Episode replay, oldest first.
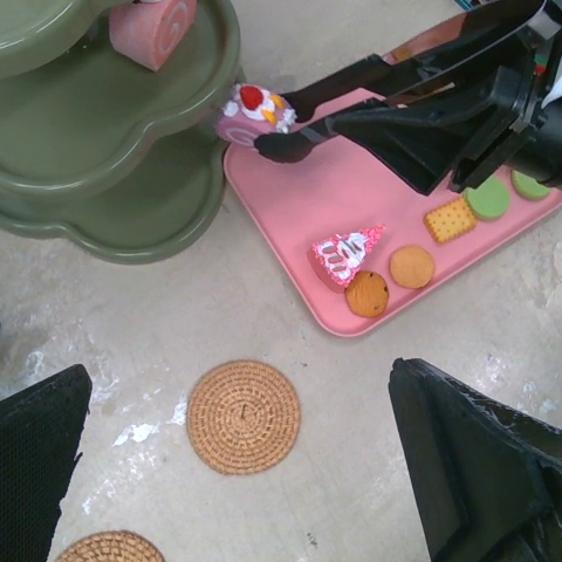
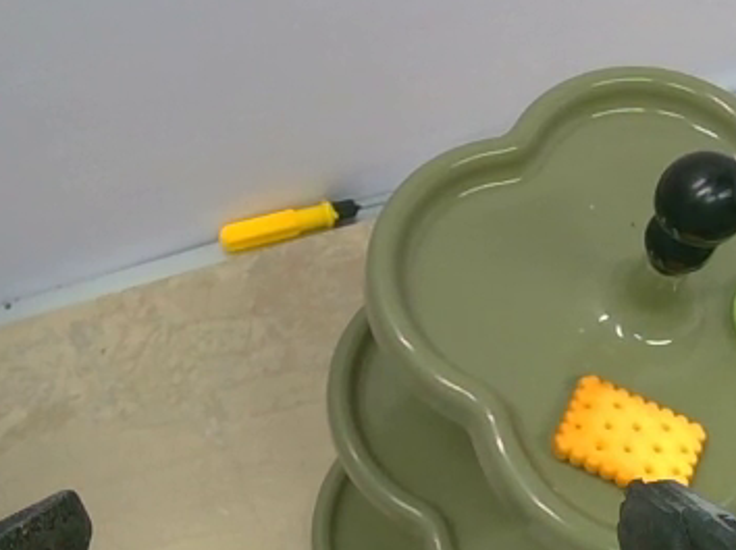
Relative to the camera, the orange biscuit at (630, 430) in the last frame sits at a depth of 29.9 cm.
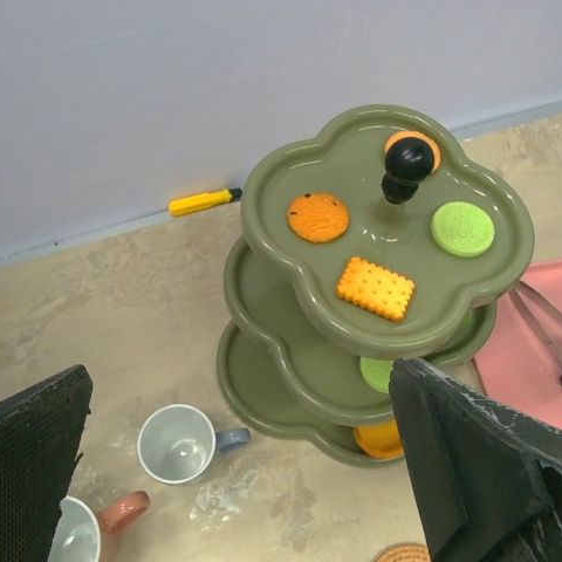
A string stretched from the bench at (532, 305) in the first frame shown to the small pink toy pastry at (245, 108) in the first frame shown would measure 33.6 cm.
